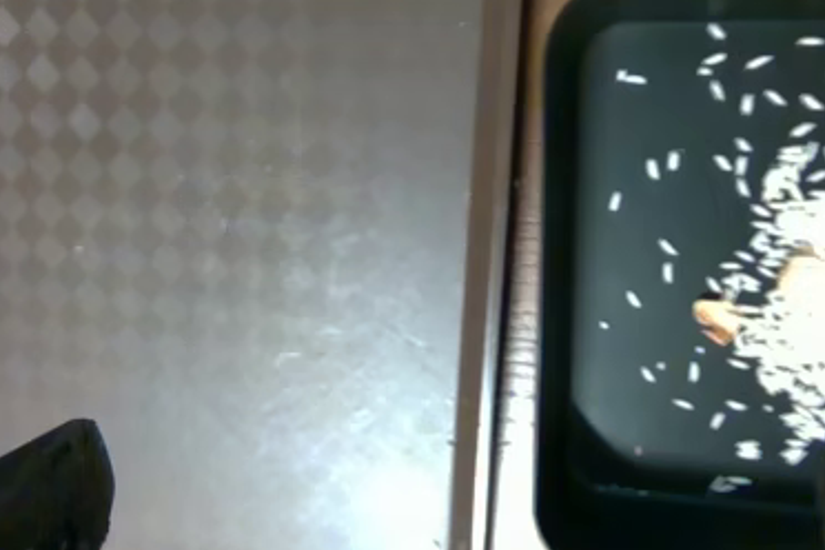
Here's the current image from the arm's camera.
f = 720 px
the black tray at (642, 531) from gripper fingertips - 19 cm
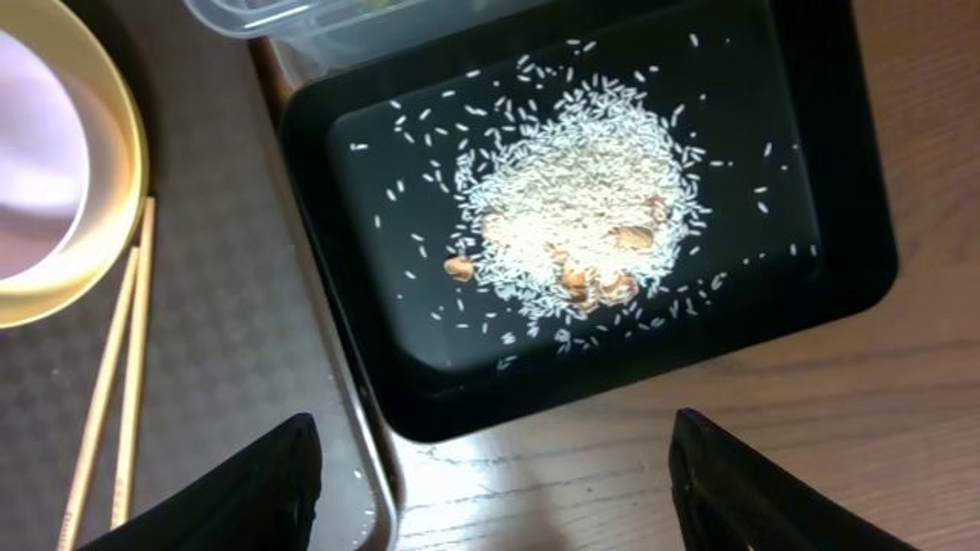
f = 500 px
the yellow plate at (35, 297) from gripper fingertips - 31 cm
